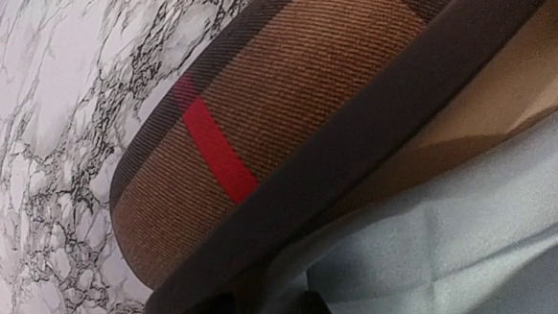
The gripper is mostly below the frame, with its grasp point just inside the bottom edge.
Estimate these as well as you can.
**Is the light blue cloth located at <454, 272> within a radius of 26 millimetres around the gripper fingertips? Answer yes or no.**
no

